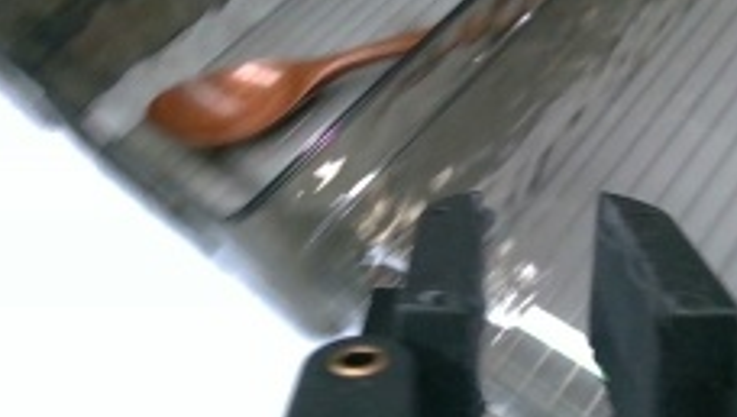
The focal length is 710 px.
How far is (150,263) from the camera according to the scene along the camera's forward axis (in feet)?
0.914

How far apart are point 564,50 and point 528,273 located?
80 mm

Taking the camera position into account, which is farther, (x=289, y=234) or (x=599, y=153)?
(x=599, y=153)

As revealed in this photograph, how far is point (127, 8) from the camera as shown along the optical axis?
0.324 m

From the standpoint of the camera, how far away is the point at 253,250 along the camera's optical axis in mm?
189

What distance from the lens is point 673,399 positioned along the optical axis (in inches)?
2.62

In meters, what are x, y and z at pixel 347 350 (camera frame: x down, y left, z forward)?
(0.014, 0.002, 0.070)

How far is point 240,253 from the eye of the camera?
192 mm

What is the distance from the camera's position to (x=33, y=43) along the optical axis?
304mm

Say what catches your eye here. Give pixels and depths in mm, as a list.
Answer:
- red-brown spoon (269,88): 292 mm

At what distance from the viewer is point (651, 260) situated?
0.075m

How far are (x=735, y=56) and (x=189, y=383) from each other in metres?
0.234

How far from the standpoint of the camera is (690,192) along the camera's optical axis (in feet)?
0.754

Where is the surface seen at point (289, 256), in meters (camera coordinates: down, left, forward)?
(0.013, 0.021, 0.199)

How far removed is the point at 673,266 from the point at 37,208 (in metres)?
0.295

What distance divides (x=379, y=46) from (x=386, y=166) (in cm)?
10.5

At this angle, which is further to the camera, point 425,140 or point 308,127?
point 308,127
